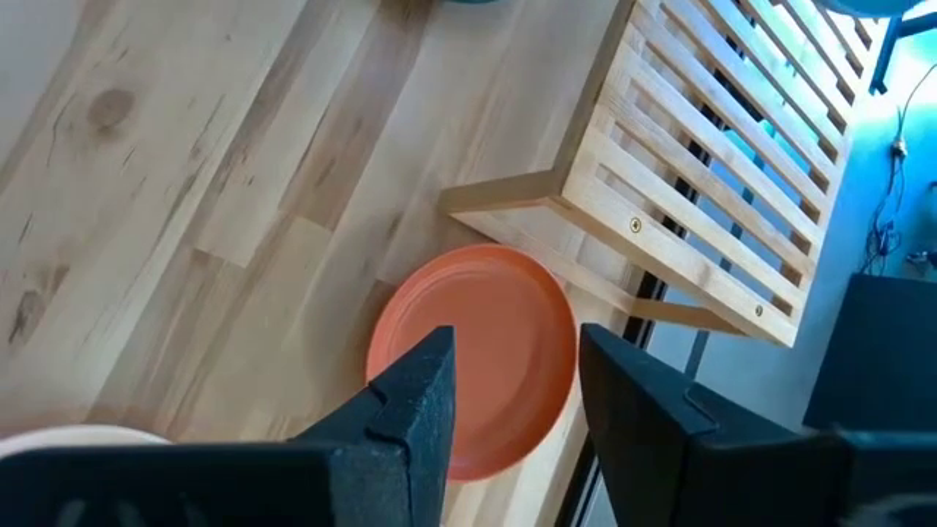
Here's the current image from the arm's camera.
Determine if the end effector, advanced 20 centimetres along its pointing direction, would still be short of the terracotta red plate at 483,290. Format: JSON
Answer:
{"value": true}
